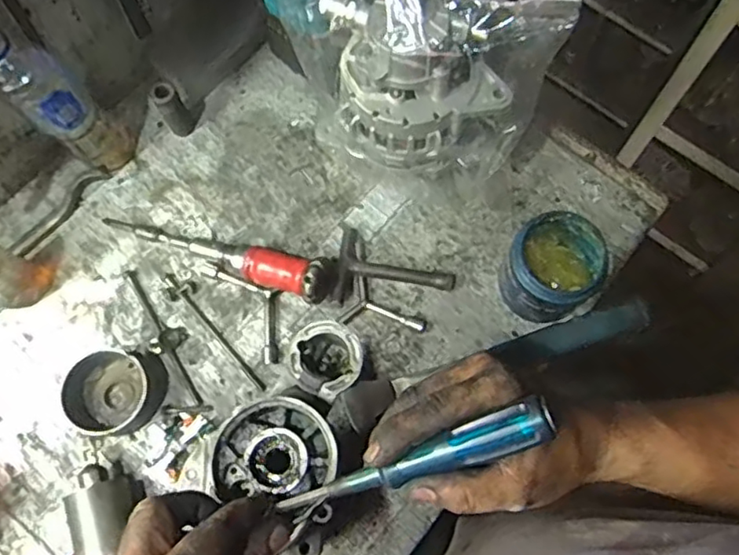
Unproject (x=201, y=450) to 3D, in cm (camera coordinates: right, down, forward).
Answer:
(-11.3, 11.7, 43.2)

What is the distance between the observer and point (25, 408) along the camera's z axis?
674 mm

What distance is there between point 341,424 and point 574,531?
0.997ft

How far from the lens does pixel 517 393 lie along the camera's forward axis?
35.7 cm

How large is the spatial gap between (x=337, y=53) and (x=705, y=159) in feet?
3.361

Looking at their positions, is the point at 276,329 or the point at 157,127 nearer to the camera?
the point at 276,329

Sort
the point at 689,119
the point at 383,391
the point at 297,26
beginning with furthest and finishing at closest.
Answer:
the point at 689,119 → the point at 383,391 → the point at 297,26

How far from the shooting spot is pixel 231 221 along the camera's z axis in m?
0.726

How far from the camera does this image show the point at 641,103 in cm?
162.8

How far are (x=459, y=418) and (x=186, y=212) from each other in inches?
19.13

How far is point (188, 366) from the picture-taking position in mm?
676

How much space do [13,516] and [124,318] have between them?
0.707 feet

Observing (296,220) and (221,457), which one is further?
(296,220)

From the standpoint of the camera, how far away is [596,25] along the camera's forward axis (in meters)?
1.505

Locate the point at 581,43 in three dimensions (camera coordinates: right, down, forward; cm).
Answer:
(55.3, -61.0, 159.6)

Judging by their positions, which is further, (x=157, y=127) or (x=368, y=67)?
(x=157, y=127)

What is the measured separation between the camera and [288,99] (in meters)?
0.777

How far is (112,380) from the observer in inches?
26.50

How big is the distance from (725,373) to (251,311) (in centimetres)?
148.1

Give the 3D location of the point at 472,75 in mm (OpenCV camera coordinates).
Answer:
(98, -192, 591)

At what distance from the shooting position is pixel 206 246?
68.8 cm

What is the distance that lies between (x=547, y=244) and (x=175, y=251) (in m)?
0.412

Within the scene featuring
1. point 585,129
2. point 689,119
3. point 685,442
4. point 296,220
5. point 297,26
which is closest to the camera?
point 685,442
